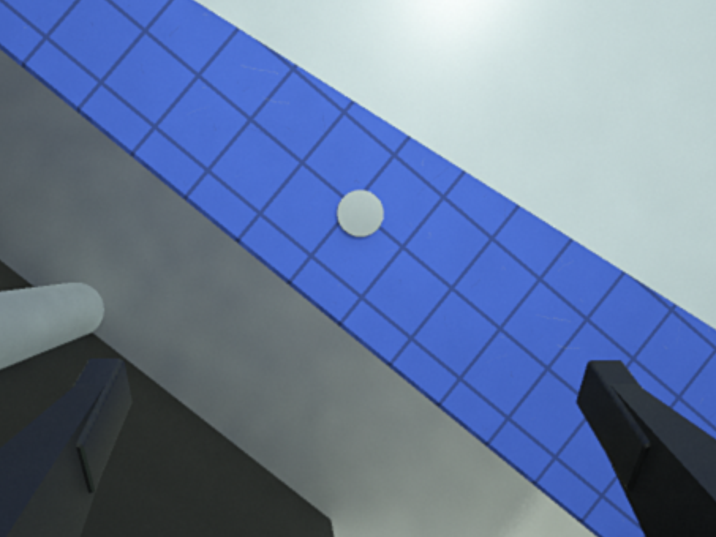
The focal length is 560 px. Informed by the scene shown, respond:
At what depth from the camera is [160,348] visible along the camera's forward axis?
0.916m

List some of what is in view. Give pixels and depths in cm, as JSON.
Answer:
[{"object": "coin", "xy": [359, 214], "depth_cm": 24.3}]

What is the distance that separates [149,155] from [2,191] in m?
0.810

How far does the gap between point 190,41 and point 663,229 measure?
225 millimetres

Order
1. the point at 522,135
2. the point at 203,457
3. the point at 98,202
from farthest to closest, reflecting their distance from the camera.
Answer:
the point at 98,202, the point at 203,457, the point at 522,135

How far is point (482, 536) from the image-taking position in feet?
3.272

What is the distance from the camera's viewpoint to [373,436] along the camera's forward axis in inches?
38.09

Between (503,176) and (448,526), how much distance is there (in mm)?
887

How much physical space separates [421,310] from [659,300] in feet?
0.362

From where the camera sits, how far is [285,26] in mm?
239

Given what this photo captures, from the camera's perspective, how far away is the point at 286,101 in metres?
0.240

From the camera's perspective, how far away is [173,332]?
918 millimetres

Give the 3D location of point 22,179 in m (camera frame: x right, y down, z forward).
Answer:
(-0.541, -0.144, 0.881)

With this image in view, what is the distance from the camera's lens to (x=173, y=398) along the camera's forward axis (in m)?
0.908

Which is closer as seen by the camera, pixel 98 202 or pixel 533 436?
pixel 533 436

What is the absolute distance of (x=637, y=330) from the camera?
0.864ft

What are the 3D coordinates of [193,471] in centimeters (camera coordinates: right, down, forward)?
(-21.8, 26.8, 73.5)
